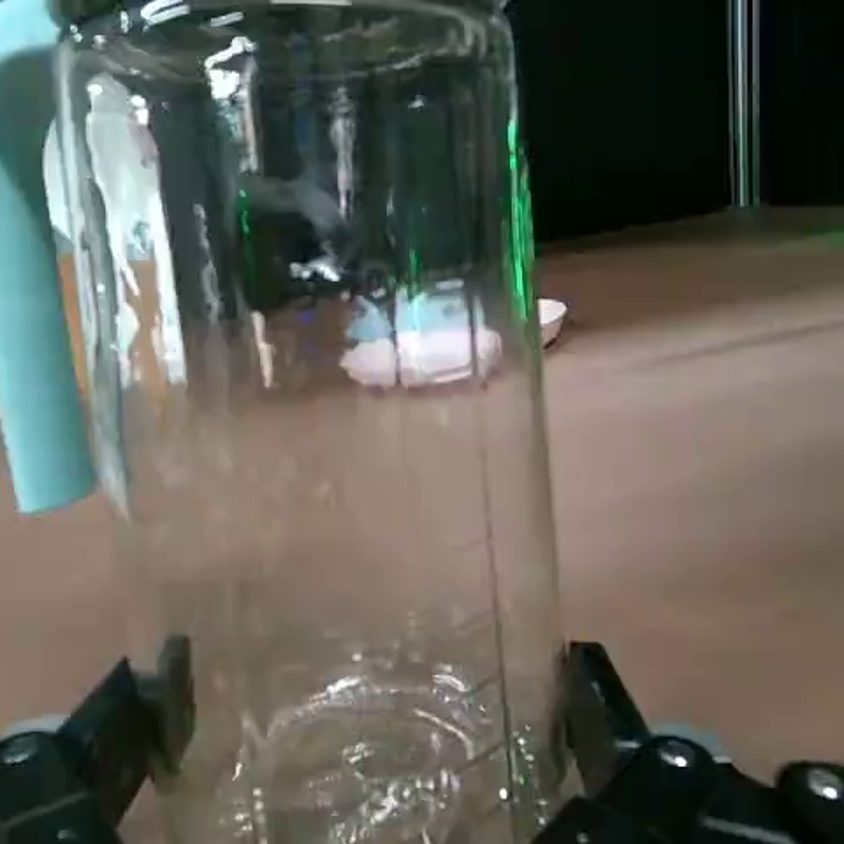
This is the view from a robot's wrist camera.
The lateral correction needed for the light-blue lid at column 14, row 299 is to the left.
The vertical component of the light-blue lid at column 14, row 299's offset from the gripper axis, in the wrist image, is 8.1 centimeters up.
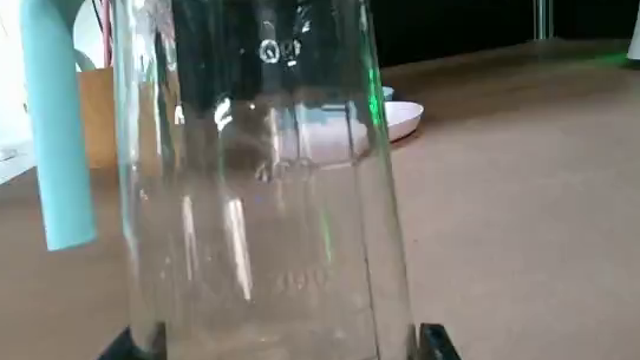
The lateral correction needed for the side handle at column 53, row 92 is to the left.
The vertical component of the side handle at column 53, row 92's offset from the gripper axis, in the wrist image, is 8.1 centimeters up.
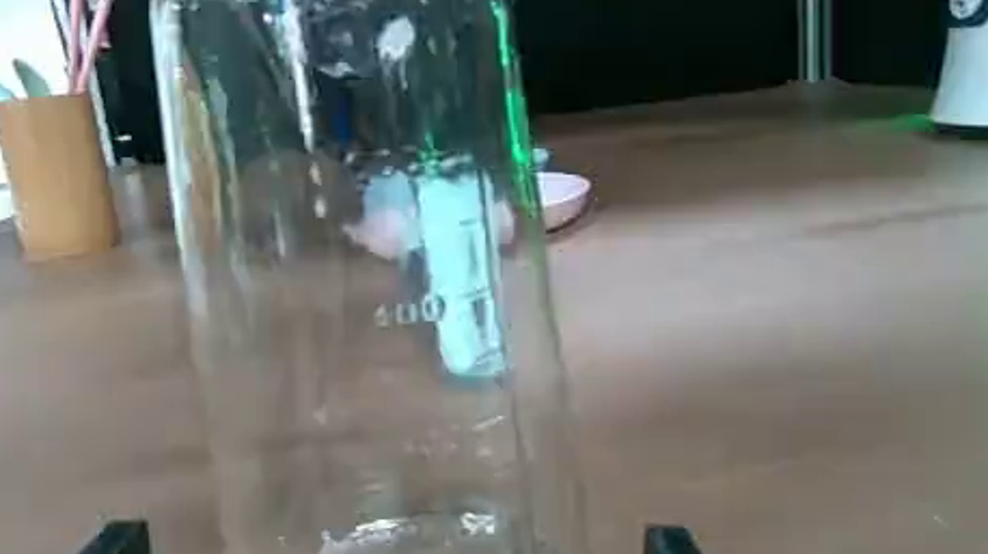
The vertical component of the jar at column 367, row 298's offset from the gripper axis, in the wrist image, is 4.4 centimeters up.
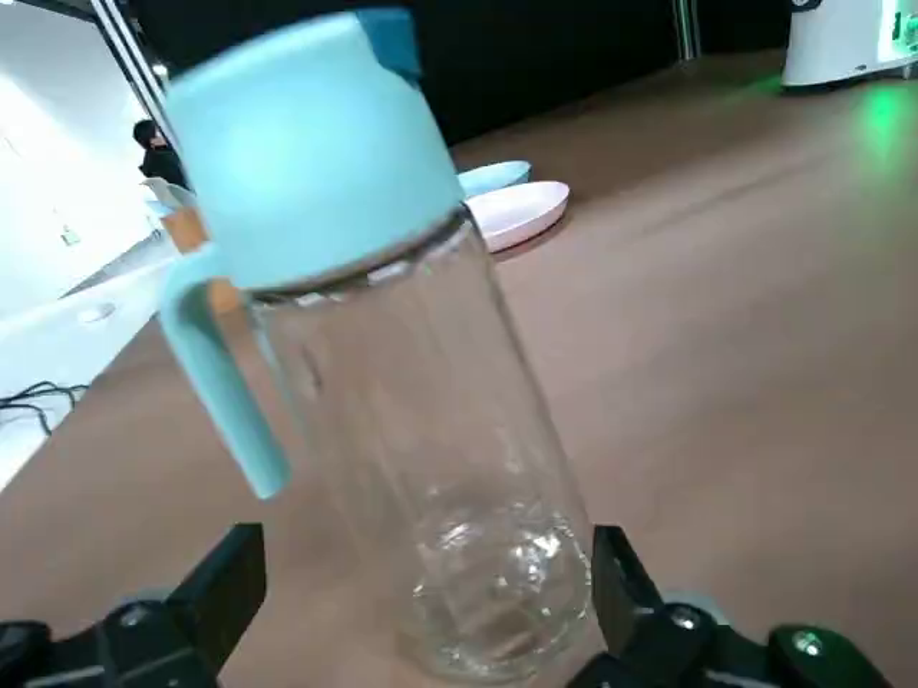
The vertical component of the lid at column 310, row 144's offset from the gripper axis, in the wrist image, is 9.9 centimeters up.
